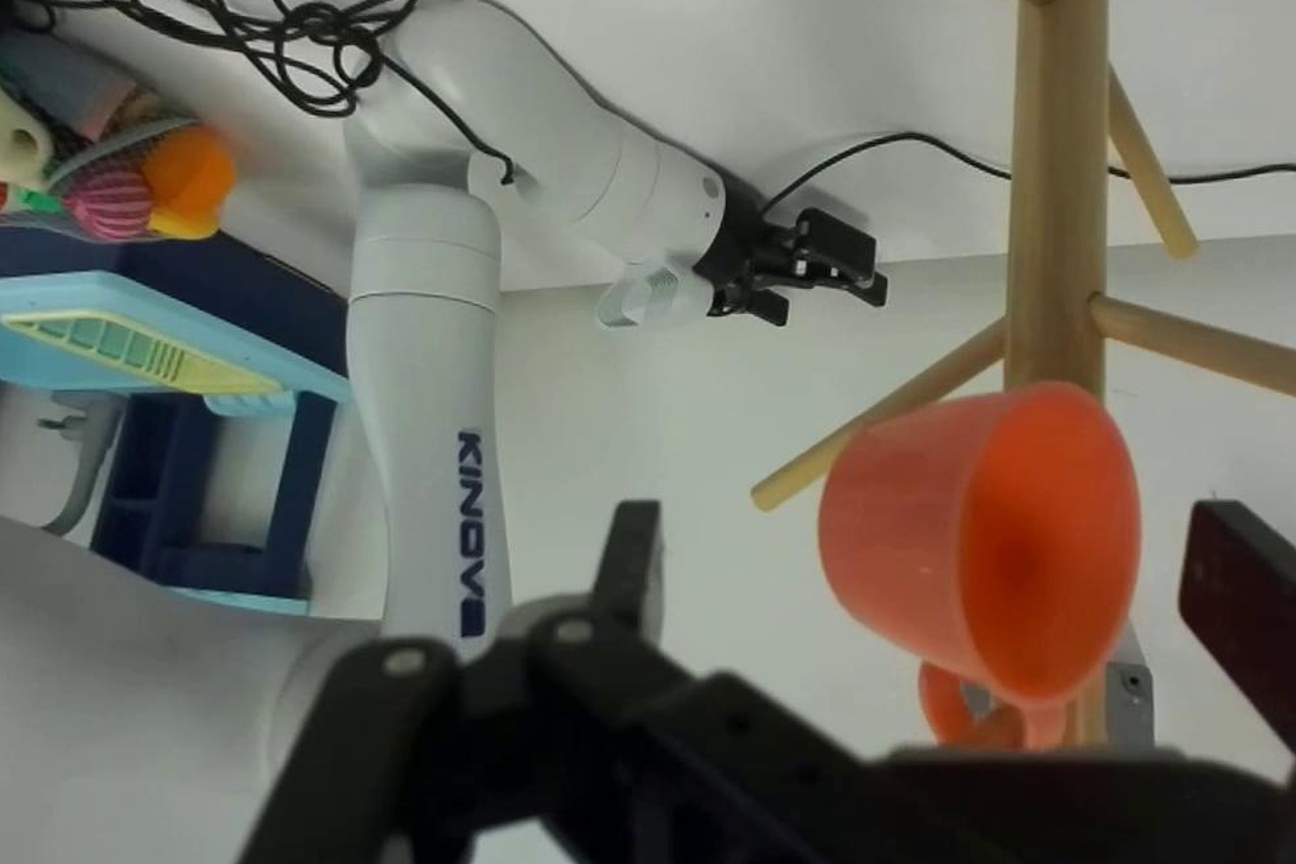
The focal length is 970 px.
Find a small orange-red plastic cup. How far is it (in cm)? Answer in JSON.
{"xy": [965, 521], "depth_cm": 17.0}
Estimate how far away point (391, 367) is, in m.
0.456
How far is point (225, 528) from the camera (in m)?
0.948
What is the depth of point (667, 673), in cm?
10.7
